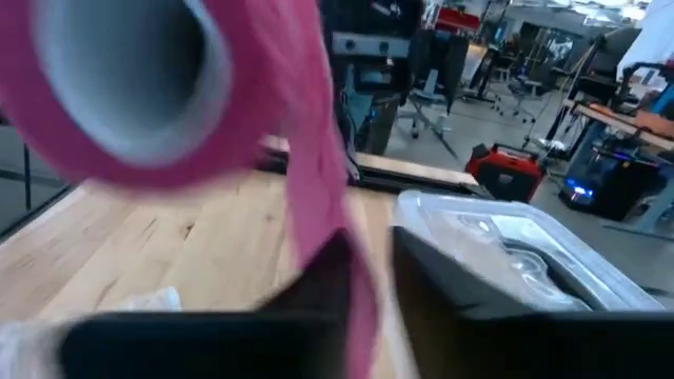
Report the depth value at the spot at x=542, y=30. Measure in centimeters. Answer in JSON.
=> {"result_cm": 387.7}
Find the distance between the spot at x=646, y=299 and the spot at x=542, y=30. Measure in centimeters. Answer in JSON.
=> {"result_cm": 458.2}
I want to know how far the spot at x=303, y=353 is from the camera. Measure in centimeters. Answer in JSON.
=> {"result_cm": 3.8}
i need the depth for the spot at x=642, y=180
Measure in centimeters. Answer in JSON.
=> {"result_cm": 267.9}
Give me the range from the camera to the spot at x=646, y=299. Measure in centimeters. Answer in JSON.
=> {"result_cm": 28.4}
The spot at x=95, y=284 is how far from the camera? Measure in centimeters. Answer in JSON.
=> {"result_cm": 36.4}
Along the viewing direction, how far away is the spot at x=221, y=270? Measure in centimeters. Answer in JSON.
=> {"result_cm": 42.1}
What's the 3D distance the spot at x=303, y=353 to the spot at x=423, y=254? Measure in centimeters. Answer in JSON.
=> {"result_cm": 5.2}
